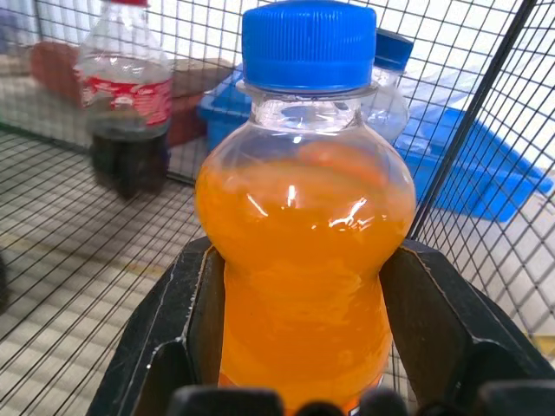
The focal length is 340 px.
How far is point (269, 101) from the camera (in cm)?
7.5
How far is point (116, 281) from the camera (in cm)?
21.9
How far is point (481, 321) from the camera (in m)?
0.061
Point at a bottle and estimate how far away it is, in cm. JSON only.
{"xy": [305, 203], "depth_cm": 7.3}
